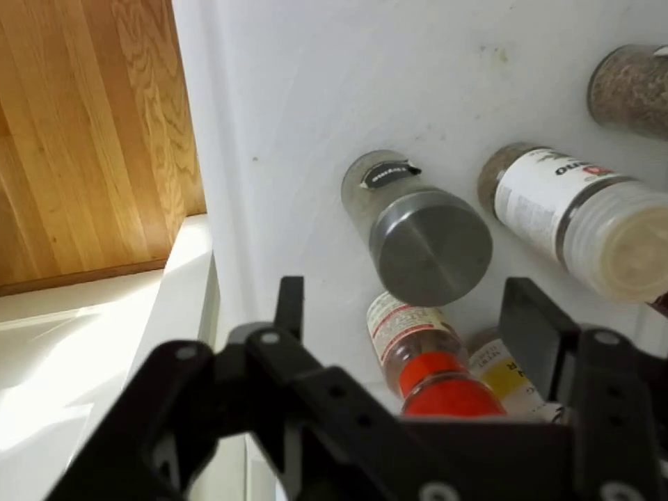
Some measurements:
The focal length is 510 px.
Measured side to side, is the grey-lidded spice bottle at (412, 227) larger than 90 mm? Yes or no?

no

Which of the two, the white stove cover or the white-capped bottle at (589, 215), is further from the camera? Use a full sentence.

Out of the white stove cover and the white-capped bottle at (589, 215), the one further from the camera is the white stove cover.

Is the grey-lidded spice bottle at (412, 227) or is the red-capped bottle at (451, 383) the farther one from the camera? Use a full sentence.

Between the grey-lidded spice bottle at (412, 227) and the red-capped bottle at (451, 383), the one lying at greater depth is the red-capped bottle.

